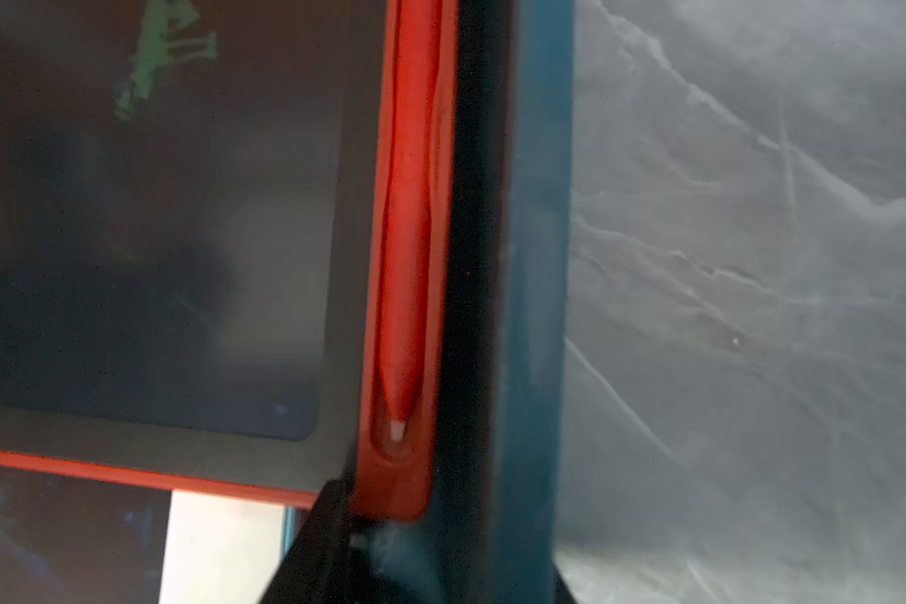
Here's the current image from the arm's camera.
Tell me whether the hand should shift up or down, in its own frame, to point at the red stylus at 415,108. Up
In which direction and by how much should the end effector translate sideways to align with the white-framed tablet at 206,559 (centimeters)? Left: 4.5 cm
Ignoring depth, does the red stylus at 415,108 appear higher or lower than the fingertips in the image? Higher
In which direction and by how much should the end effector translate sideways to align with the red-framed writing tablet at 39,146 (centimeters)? Left: 9.6 cm
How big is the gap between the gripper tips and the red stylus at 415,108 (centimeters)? Approximately 7.5 cm
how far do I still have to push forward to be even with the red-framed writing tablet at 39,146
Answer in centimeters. Approximately 5.4 cm
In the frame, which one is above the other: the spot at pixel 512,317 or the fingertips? The spot at pixel 512,317
